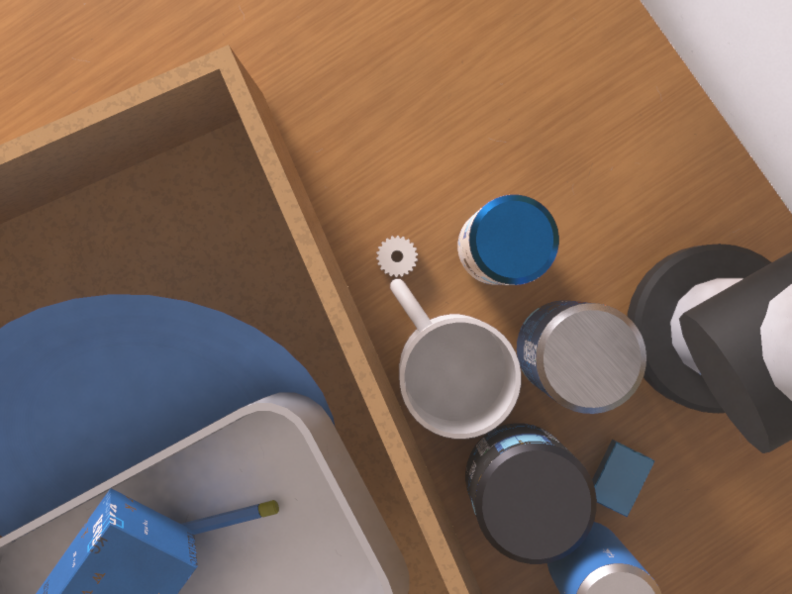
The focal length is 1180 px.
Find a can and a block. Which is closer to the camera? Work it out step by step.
Can: pixel (509, 241), depth ≈ 68.9 cm
Block: pixel (621, 477), depth ≈ 80.7 cm
Depths: 68.9 < 80.7
Answer: can
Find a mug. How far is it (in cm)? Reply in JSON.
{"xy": [455, 371], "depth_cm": 82.0}
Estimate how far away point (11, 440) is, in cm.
71.3
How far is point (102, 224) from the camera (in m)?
0.820
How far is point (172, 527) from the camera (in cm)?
68.2
